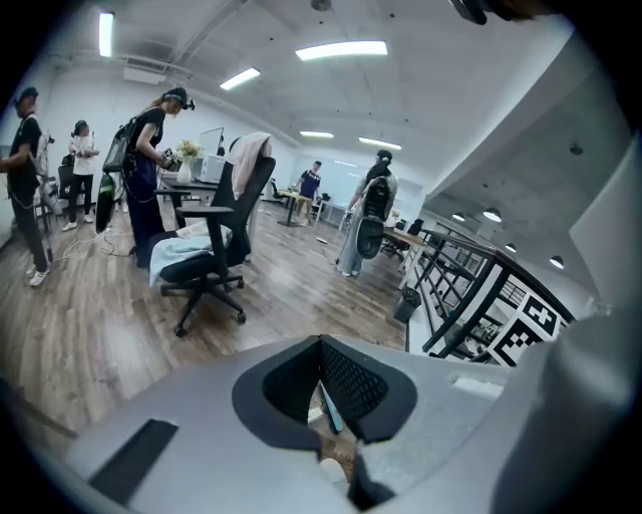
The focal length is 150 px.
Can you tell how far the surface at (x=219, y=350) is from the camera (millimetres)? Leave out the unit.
688

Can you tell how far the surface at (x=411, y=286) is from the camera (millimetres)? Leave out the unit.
2102

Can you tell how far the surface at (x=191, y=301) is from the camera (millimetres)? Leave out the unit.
763

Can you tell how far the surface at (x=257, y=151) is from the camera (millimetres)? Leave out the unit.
697

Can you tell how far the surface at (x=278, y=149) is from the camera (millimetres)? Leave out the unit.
4811

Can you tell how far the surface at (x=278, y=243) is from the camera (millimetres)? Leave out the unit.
2338

